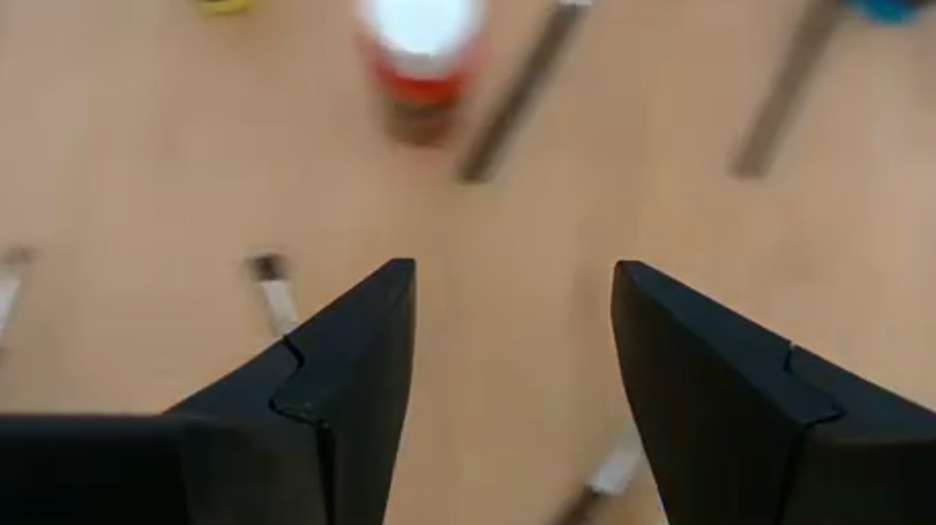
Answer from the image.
**Which lateral direction increases the gripper's distance from the red bottle?
A: left
B: right**
B

**The paintbrush is fixed in place. Closer to the camera or farther from it: which way does the red bottle have to go to reach it?
A: closer
B: farther**
B

**Is the paintbrush more than 1.7 cm from where the gripper's forward line would pass?
A: Yes
B: No**
A

